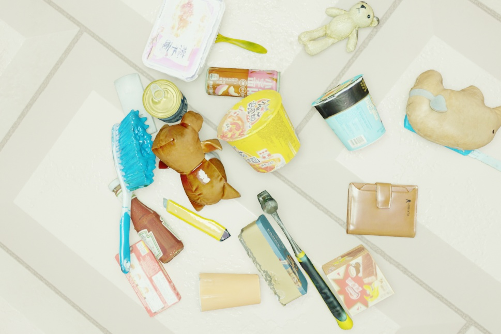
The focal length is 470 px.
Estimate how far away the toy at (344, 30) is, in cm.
92.8
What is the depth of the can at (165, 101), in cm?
95.4
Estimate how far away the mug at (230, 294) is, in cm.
96.7
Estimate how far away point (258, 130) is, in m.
0.858
